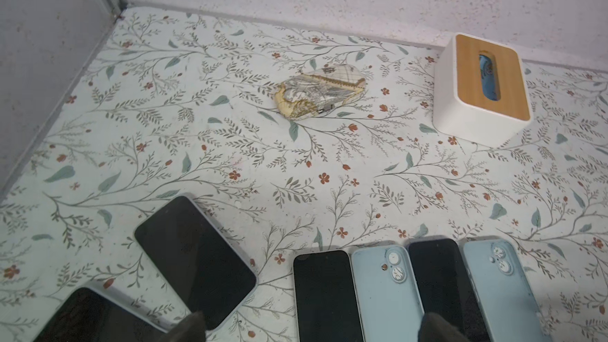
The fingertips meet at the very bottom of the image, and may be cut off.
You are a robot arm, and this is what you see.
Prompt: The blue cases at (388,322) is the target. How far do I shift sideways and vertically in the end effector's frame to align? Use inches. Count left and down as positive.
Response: (-3.6, 6.2)

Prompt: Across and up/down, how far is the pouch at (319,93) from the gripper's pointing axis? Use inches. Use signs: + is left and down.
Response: (-0.6, -2.3)

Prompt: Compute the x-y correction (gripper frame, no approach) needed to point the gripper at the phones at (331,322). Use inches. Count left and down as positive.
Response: (-0.9, 5.7)

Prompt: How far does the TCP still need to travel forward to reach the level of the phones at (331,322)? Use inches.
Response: 4.3

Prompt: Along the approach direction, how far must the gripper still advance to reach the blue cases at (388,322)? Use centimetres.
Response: 11.6

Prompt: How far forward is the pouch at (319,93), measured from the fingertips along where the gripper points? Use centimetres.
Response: 32.6

